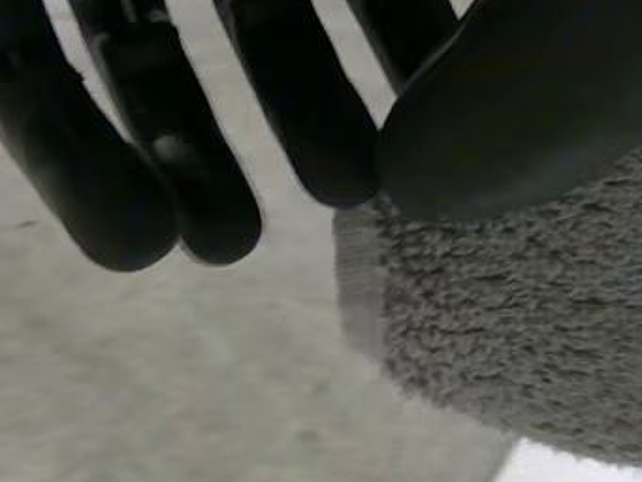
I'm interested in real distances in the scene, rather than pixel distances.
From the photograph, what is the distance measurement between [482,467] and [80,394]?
1.106 ft

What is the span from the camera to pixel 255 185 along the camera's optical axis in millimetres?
653

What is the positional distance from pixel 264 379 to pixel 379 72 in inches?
13.26

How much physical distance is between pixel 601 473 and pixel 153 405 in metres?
0.33

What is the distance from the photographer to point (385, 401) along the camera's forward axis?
617 mm

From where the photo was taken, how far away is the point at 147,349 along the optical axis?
567 mm

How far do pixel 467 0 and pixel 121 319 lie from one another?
528 millimetres

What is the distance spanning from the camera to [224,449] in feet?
1.83

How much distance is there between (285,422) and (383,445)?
0.09m

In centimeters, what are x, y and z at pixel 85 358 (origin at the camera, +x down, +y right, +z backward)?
(8.8, -17.5, -54.9)

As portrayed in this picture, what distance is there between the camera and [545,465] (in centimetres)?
57.0

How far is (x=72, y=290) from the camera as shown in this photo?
1.853 feet

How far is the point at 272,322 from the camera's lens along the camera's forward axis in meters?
0.61

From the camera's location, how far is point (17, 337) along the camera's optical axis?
0.54 metres

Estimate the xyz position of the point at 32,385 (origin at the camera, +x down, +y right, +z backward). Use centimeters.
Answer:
(10.4, -20.7, -53.0)

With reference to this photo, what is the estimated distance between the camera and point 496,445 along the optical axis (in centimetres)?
63.7

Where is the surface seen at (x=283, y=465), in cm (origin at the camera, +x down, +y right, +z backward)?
(17.5, -2.9, -56.9)
